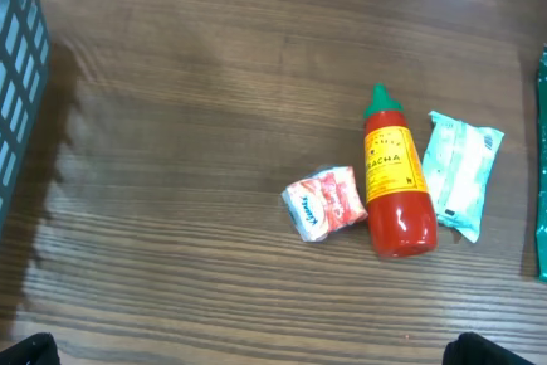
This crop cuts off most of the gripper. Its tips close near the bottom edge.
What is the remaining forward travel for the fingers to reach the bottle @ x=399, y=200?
approx. 26.0 centimeters
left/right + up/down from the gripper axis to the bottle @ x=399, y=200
right: 12.6 centimeters, down: 8.1 centimeters
